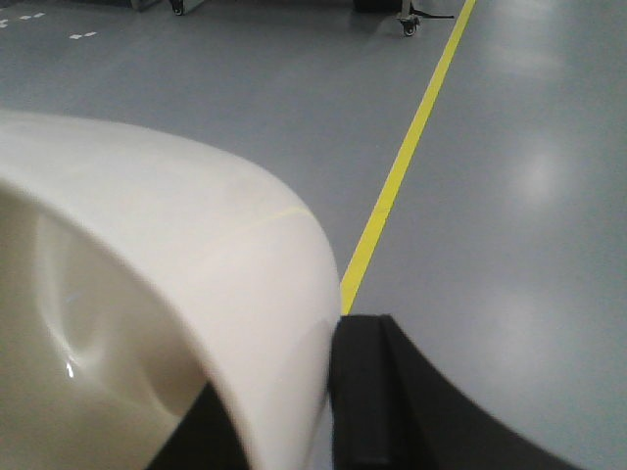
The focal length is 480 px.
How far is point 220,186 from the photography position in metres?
0.109

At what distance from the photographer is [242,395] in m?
0.084

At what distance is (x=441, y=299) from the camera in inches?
52.87

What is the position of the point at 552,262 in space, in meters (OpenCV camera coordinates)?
(0.686, 0.129, 1.423)

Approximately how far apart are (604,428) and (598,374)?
13.2 centimetres

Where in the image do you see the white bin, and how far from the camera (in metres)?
[175,215], 0.093 metres

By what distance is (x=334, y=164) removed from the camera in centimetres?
179.8

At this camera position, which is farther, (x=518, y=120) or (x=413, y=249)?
(x=518, y=120)

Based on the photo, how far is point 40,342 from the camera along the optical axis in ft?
0.544

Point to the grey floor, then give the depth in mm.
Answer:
[509, 195], 1641 mm

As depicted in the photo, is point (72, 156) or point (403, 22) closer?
point (72, 156)

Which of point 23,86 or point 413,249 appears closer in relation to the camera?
point 413,249

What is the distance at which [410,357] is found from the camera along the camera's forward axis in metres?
0.100

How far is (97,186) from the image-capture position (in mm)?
86

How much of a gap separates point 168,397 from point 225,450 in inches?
3.95

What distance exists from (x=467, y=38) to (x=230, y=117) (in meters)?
1.321

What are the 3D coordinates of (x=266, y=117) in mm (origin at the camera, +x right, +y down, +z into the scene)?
(-202, -423, 2044)

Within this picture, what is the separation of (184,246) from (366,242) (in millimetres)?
1434

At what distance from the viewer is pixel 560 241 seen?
58.31 inches
